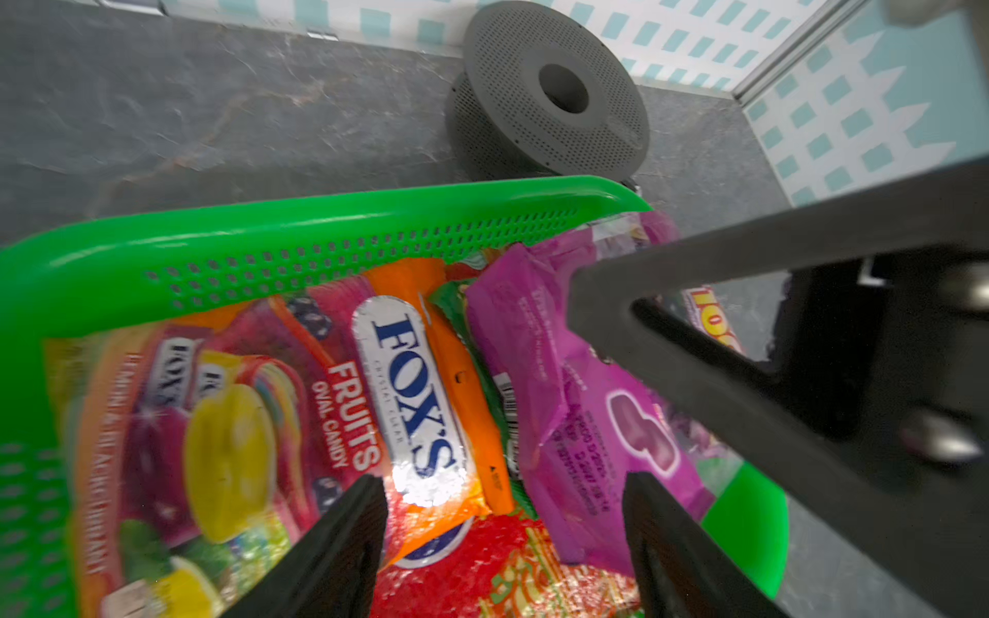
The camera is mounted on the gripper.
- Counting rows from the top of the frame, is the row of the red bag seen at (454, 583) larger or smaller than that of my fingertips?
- The row number is larger for the red bag seen at (454, 583).
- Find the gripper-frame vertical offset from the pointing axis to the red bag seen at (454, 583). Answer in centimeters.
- The gripper's vertical error to the red bag seen at (454, 583), expressed in its own frame, is 10.3 centimeters down.
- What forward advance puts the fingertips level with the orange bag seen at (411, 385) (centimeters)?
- Around 7.1 centimeters forward.
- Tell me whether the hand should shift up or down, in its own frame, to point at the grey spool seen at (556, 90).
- In the gripper's frame, pointing straight at the grey spool seen at (556, 90) requires the gripper to move up.
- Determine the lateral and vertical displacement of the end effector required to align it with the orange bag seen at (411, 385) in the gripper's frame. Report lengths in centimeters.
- It's 4.3 centimeters to the left and 2.3 centimeters down.
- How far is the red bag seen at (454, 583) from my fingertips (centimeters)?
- 10.9 centimeters in a straight line.
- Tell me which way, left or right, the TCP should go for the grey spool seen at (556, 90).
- I'd say right.
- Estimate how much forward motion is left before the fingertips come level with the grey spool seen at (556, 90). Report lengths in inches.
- Around 12.8 inches to go.
